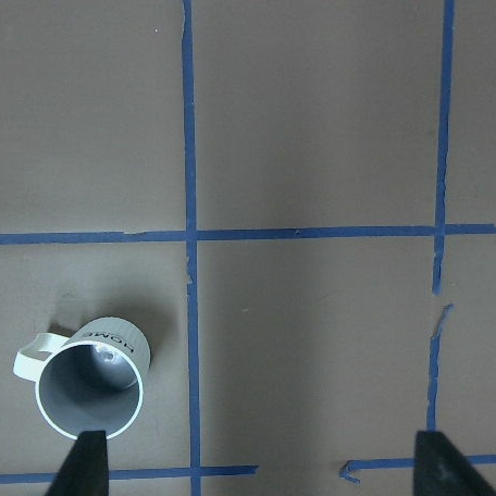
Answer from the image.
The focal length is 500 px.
* **side offset from the gripper to the cup at (94, 382):** Left by 136 millimeters
* **jaw tips to the cup at (94, 382) forward along the gripper's axis:** 323 millimeters
